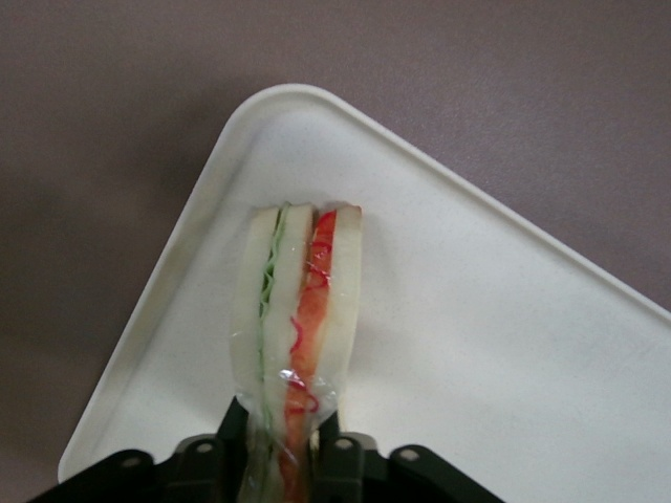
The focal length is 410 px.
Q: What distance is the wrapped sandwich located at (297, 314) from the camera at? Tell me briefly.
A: Its depth is about 5.6 in.
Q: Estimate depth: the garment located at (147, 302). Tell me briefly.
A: I can't tell, because I don't see any garment.
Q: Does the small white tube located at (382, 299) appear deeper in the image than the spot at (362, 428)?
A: There isn't a small white tube in this view.
